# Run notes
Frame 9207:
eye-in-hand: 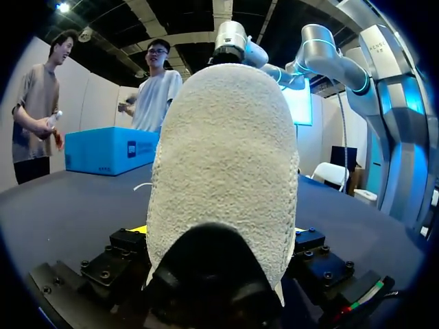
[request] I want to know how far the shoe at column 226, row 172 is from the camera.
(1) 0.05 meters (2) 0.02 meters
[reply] 1
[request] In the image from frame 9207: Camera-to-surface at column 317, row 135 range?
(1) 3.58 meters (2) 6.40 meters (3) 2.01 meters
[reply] 3
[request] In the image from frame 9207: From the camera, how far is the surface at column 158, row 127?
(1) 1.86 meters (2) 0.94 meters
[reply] 2
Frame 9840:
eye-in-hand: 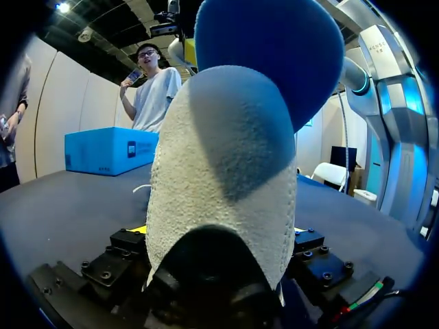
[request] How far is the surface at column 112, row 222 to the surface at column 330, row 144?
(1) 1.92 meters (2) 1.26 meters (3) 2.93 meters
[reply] 3
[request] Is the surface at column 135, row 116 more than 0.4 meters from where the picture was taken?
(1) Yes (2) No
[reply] 1
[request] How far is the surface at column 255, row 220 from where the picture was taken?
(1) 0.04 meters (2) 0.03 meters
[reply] 1
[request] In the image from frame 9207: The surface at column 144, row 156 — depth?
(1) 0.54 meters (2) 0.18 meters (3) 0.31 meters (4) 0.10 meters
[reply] 1
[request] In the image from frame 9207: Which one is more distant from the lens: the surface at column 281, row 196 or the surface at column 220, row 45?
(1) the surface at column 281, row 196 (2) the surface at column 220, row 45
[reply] 2
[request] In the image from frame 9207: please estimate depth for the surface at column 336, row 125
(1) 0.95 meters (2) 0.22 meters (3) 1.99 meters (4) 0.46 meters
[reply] 3
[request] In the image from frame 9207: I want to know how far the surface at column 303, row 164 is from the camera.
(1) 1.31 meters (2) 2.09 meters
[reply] 2
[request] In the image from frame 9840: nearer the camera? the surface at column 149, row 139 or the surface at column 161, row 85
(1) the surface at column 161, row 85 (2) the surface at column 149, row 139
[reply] 2
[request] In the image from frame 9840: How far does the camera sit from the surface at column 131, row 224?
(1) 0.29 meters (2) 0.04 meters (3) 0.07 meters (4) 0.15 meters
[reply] 4
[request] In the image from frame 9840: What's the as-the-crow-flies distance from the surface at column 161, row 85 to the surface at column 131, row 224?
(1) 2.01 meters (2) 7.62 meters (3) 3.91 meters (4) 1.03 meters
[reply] 4
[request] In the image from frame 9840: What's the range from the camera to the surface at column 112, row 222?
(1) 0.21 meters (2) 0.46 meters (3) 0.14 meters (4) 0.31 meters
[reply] 3
